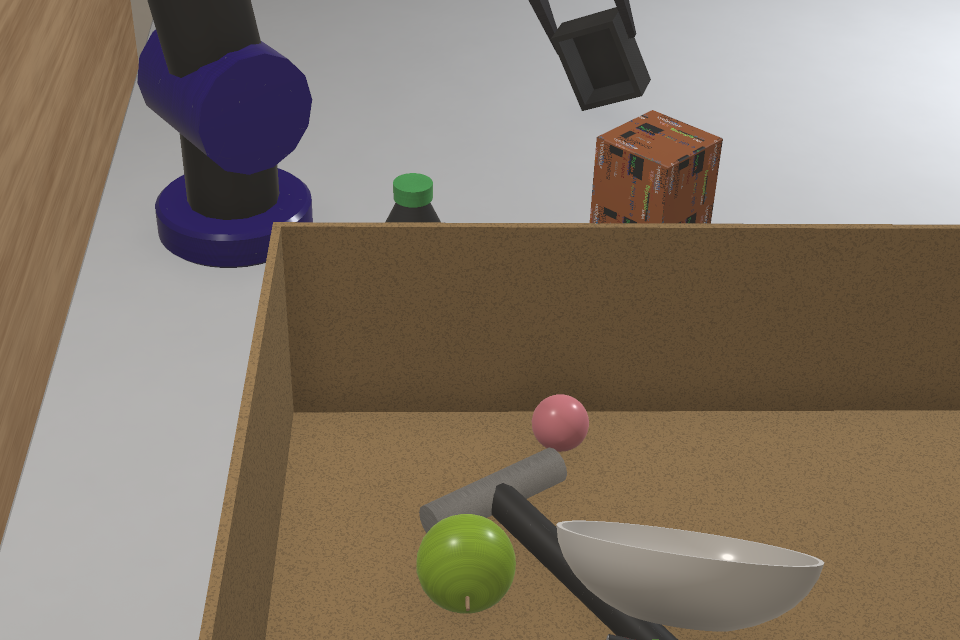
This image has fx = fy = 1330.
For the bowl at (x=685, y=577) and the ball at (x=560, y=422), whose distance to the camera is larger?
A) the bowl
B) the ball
B) the ball
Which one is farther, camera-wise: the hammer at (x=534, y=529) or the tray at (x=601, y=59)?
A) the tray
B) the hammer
A) the tray
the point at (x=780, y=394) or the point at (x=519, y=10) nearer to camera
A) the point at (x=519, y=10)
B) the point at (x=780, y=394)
B) the point at (x=780, y=394)
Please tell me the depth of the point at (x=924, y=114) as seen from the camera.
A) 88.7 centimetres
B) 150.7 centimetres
B) 150.7 centimetres
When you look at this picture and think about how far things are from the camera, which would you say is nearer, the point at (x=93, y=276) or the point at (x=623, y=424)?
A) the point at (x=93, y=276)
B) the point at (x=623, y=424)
B) the point at (x=623, y=424)
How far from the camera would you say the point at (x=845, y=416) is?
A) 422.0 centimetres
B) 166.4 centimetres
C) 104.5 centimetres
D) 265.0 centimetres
C) 104.5 centimetres
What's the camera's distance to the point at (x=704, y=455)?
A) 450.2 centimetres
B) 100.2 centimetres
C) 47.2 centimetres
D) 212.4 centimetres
B) 100.2 centimetres
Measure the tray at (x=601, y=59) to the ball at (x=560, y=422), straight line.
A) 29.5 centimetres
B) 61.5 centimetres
B) 61.5 centimetres
